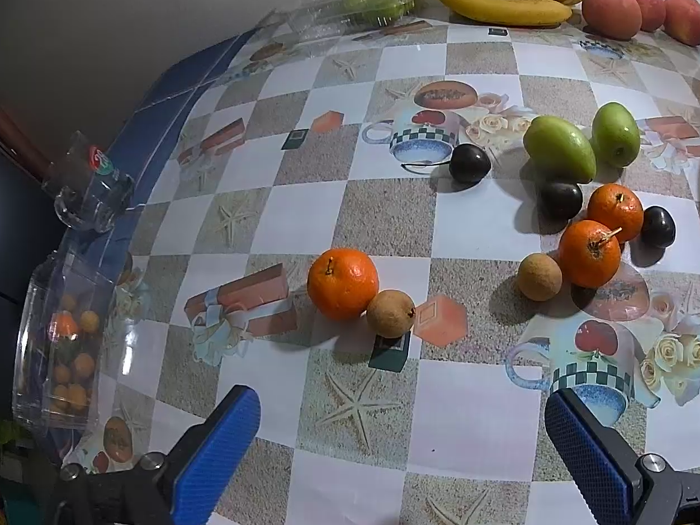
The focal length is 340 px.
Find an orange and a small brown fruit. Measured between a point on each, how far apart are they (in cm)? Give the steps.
Orange: at (343, 284), depth ~ 17.4 cm
Small brown fruit: at (389, 313), depth ~ 17.1 cm
Difference across the image ~ 2.8 cm
Depth difference = 17.4 - 17.1 = 0.3 cm
Straight-line distance = sqrt(difference across the image**2 + depth difference**2) = sqrt(2.8**2 + 0.3**2) = 2.8 cm
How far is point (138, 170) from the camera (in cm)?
33.3
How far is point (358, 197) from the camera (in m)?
0.232
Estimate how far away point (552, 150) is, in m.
0.183
